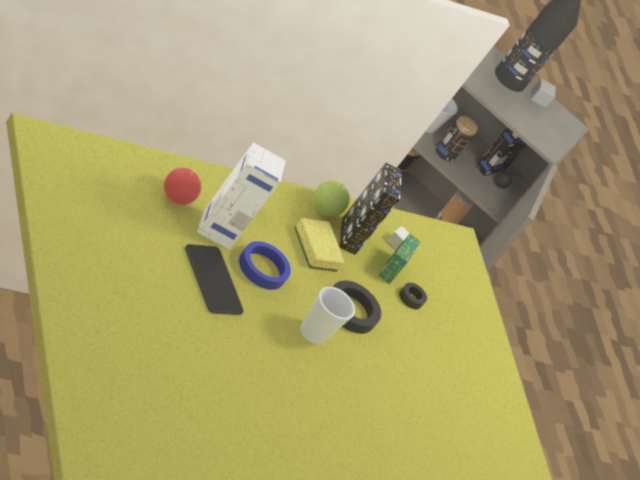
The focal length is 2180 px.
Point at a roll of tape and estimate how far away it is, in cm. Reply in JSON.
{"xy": [365, 302], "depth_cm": 422.5}
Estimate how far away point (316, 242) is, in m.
4.236
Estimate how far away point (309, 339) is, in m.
4.078
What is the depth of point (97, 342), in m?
3.790
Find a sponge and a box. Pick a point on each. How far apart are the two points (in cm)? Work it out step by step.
Sponge: pixel (319, 245), depth ~ 423.5 cm
Box: pixel (399, 258), depth ~ 428.0 cm
Offset across the image ~ 15.9 cm
Depth offset = 428.0 - 423.5 = 4.5 cm
Total distance = sqrt(offset across the image**2 + depth offset**2) = sqrt(15.9**2 + 4.5**2) = 16.5 cm
